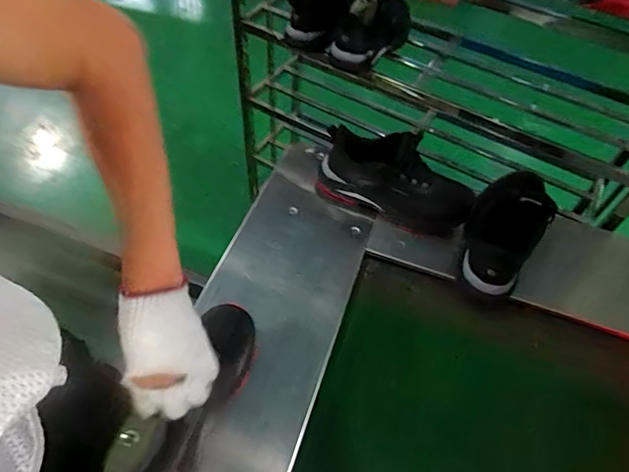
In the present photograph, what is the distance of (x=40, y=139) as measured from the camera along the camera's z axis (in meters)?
1.753

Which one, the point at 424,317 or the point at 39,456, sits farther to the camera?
the point at 424,317

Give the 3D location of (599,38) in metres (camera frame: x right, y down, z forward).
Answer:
(0.477, -0.329, 0.717)

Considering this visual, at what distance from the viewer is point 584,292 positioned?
0.825 m

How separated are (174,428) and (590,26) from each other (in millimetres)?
872

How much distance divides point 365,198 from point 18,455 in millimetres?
634

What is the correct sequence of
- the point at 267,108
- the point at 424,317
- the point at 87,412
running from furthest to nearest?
the point at 267,108 > the point at 424,317 > the point at 87,412

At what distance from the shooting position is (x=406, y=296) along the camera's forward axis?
77.4cm

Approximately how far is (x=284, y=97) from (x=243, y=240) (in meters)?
0.631

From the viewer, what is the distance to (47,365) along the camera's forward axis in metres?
0.361

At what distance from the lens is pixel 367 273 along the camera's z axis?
2.579ft

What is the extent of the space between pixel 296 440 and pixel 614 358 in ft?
1.729

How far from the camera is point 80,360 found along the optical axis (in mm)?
586

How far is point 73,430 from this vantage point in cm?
58.0

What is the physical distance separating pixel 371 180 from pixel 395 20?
1.322 ft

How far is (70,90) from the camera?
0.348 m

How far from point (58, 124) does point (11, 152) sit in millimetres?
247

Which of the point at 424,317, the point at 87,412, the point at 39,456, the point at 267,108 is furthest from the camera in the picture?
the point at 267,108

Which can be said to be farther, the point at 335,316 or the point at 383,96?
the point at 383,96

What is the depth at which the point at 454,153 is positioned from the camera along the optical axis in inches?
45.64

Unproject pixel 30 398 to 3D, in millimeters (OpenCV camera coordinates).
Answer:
(-236, 135, 357)

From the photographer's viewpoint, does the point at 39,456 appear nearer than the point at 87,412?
Yes

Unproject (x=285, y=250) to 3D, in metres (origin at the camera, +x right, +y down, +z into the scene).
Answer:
(-0.053, 0.026, 0.802)
